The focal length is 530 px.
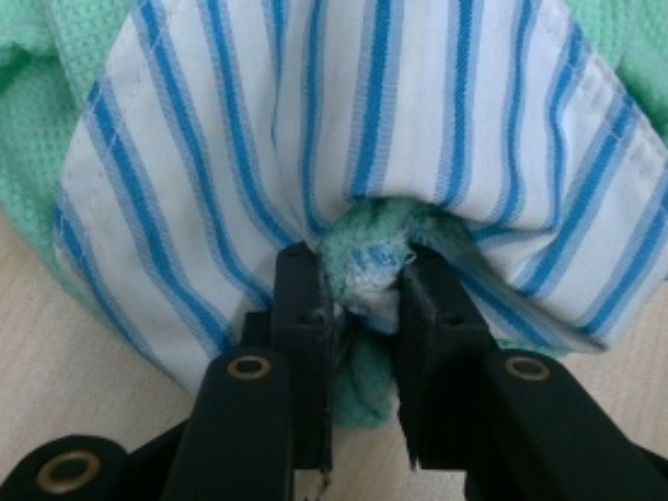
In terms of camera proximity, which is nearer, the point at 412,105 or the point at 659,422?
the point at 412,105

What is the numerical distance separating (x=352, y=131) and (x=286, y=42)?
0.070 feet

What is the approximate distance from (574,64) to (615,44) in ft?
0.09

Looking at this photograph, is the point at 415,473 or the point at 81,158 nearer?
the point at 81,158

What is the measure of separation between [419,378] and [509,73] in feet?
0.16

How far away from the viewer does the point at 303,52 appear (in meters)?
0.09

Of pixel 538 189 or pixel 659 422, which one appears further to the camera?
pixel 659 422

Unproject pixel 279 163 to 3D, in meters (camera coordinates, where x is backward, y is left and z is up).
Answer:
(-0.091, 0.010, 0.015)

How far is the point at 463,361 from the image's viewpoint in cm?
7.6

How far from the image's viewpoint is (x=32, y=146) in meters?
0.10

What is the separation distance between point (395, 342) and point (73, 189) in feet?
0.20

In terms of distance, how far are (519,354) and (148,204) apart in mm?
63

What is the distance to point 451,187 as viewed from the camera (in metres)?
0.08

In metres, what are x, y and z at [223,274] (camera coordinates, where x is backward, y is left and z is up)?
(-0.092, 0.020, -0.004)

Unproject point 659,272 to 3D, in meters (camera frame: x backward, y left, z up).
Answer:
(-0.085, -0.052, -0.003)

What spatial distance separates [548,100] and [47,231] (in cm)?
9.5

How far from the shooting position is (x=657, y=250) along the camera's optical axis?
0.08 m

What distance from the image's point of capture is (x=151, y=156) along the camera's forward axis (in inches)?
3.40

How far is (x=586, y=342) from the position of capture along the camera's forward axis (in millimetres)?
90

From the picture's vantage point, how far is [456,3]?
78 mm

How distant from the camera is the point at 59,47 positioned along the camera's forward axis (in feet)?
0.30
